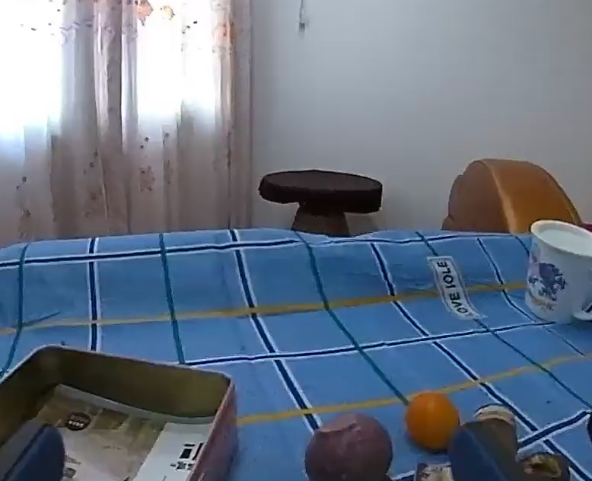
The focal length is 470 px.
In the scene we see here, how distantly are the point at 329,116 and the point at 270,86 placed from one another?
1.268 ft

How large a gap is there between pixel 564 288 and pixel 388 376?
0.254 metres

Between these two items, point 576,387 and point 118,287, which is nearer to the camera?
point 576,387

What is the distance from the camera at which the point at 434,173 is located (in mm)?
2535

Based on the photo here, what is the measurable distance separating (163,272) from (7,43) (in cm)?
104.0

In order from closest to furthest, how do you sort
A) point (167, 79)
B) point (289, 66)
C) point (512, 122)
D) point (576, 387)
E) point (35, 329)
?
point (576, 387), point (35, 329), point (167, 79), point (512, 122), point (289, 66)

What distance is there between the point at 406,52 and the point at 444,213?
3.044 ft

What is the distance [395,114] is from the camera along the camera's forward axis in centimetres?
250.7

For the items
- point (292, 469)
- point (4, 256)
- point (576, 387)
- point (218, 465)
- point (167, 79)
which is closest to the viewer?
point (218, 465)

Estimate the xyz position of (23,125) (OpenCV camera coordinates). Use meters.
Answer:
(-0.758, -0.349, 1.131)

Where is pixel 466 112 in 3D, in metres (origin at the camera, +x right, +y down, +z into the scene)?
(0.948, -0.725, 2.407)

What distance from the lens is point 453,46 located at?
7.619 feet

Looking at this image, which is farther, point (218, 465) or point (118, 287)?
point (118, 287)

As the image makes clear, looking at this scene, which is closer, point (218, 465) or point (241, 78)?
point (218, 465)

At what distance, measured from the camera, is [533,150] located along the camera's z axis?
2.356 meters

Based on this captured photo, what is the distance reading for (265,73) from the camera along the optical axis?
2603 mm

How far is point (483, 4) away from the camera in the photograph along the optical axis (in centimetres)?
221.1

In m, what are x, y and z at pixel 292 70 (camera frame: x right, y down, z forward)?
(-0.006, -0.985, 2.569)

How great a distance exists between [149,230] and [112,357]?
1556 mm

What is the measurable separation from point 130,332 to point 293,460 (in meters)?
0.212

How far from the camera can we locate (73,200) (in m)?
1.359

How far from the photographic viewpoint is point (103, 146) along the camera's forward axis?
4.725 ft

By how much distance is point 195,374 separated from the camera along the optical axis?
0.279 m
